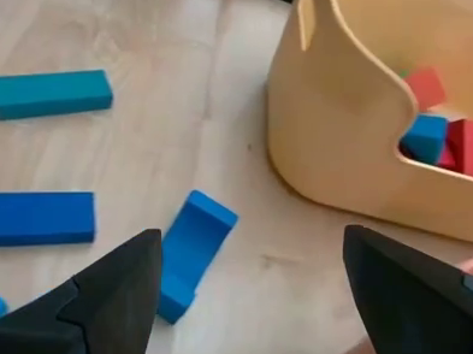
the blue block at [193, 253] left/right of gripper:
left
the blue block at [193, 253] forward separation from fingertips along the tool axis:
8.7 cm
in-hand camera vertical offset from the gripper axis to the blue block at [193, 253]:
down by 5.8 cm
